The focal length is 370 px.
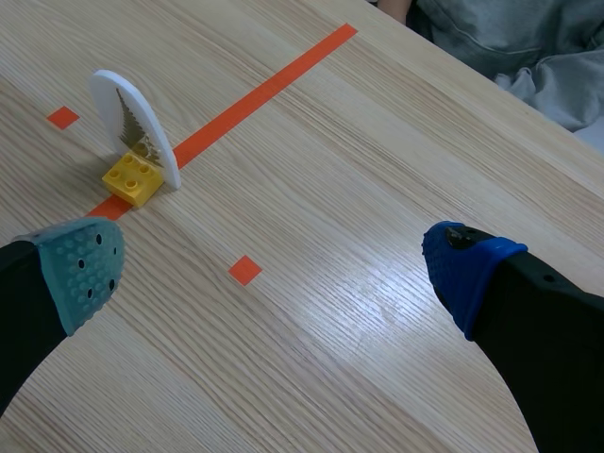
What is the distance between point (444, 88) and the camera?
45.8 cm

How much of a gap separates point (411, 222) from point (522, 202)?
14.0 centimetres

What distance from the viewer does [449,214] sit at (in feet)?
1.226

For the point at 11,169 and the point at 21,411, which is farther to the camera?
the point at 11,169

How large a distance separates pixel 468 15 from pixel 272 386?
0.650m

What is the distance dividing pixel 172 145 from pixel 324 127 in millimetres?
155

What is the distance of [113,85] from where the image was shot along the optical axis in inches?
9.32

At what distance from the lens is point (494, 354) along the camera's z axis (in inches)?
3.47

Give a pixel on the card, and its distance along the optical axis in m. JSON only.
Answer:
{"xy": [141, 124], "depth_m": 0.258}

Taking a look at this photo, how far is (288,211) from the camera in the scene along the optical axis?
1.115 ft

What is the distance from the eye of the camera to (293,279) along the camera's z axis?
1.025 ft

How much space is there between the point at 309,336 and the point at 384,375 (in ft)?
0.221

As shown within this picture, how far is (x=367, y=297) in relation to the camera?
31.8 centimetres

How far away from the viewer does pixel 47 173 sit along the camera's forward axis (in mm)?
313

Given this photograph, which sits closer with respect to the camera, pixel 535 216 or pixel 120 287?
pixel 120 287

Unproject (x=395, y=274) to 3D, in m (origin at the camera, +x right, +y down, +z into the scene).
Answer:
(0.079, 0.044, 0.333)

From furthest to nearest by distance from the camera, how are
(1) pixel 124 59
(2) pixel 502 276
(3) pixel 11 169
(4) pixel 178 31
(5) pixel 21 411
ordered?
(4) pixel 178 31
(1) pixel 124 59
(3) pixel 11 169
(5) pixel 21 411
(2) pixel 502 276

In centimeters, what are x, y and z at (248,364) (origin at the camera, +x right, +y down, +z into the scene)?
(-4.4, 10.5, 27.7)
